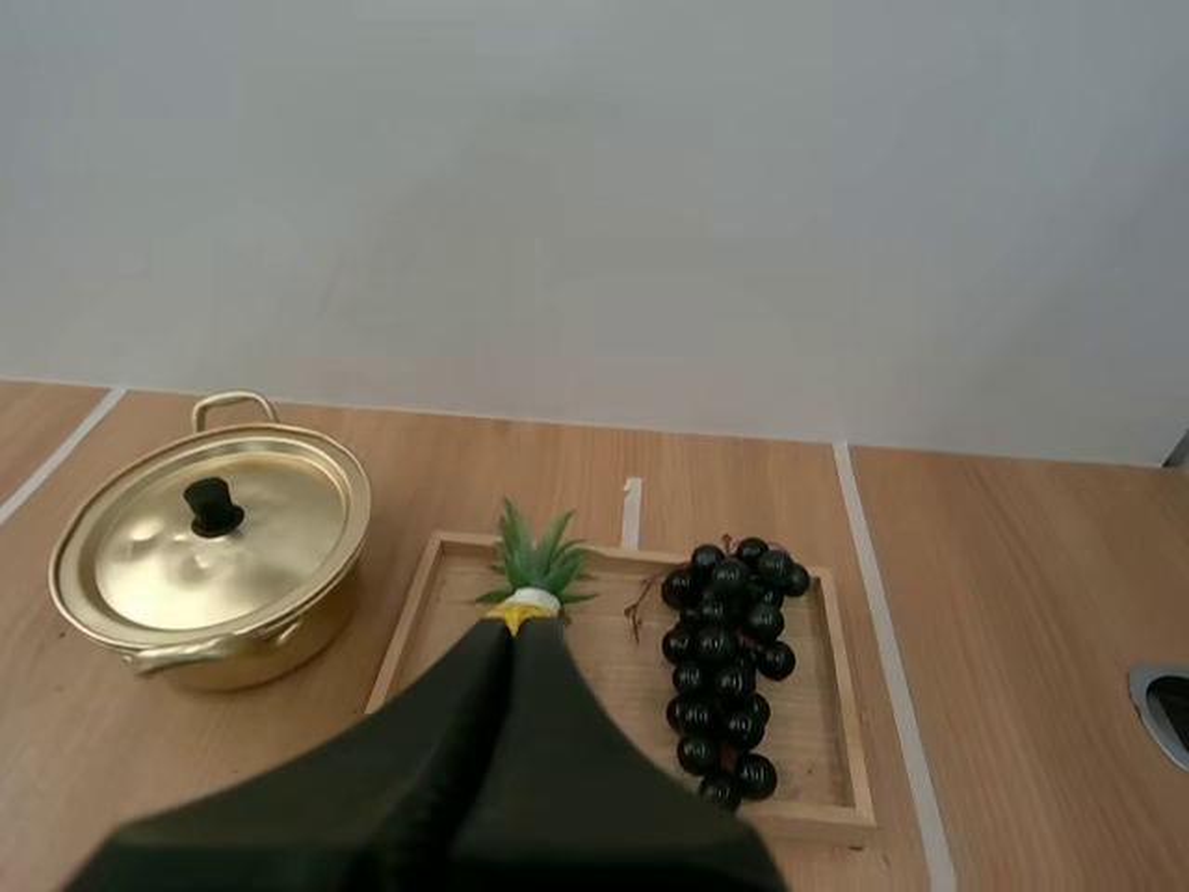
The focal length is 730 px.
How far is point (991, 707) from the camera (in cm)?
41.7
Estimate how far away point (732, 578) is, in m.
0.40
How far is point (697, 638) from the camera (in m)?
0.39
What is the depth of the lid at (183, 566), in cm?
39.7
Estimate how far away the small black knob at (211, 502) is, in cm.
40.4
